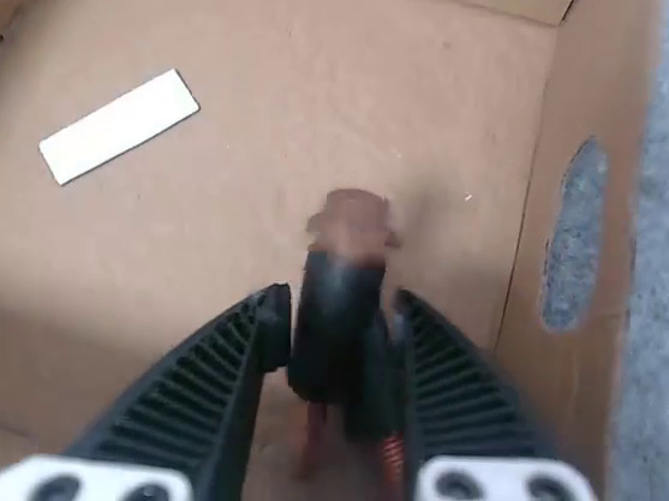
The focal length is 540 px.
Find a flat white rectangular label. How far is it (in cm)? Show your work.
Location: (119, 125)
Edge pixels: (48, 166), (187, 88)
Apparent span = √((187 − 48)² + (166 − 88)²) = 159 px
Actual span ≈ 5.2 cm
Depth = focal length × actual span / apparent span = 540 × 5.2 / 159 = 17.7 cm
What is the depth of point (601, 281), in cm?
11.0
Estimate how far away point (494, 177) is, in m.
0.176
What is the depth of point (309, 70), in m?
0.189
